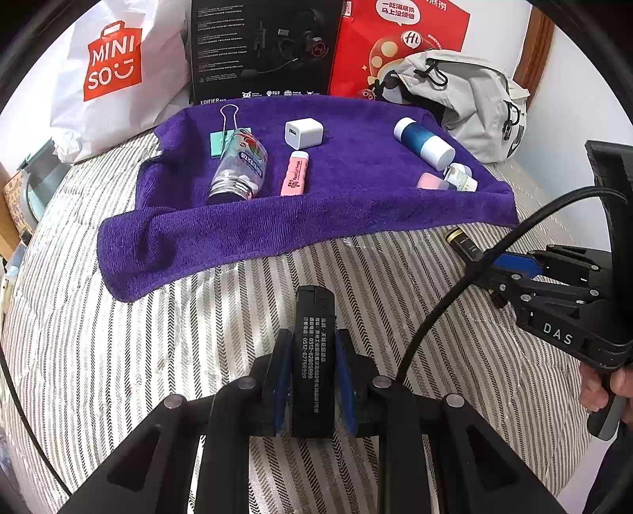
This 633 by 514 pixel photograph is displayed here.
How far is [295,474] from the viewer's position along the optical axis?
87mm

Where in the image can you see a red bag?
(395, 43)

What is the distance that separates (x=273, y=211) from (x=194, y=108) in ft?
0.695

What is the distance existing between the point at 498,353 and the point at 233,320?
0.180 metres

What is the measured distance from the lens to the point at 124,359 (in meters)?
0.106

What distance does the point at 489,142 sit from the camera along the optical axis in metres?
0.258

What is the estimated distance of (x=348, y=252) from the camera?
0.537 feet

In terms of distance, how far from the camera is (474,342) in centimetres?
13.5

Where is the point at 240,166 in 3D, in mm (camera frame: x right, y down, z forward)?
(-49, -73, 148)

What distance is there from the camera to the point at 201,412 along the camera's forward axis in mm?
68

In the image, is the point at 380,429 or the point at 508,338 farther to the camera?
the point at 508,338

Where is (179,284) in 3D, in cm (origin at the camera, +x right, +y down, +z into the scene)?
(-8.4, 0.6, 13.7)

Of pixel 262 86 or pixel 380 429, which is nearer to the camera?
pixel 380 429

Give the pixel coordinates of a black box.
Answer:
(260,47)

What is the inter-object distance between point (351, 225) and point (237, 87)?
0.987ft

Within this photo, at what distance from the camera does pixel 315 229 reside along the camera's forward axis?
0.149 meters

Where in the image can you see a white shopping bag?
[106, 75]

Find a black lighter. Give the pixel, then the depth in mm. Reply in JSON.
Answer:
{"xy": [313, 348], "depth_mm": 113}

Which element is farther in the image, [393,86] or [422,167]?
[393,86]

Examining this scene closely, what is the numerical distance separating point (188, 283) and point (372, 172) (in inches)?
7.27

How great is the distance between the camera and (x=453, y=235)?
177 millimetres
